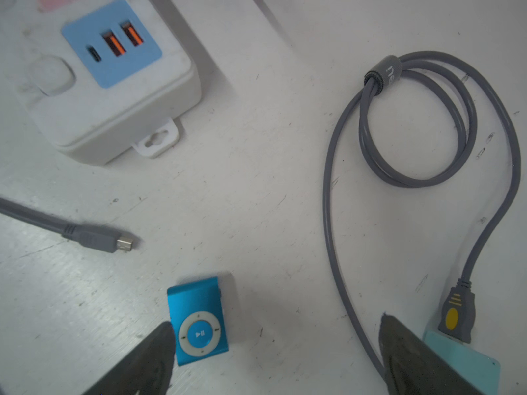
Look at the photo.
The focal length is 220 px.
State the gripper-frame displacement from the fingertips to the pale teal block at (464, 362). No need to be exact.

13 centimeters right, 6 centimeters down, 3 centimeters forward.

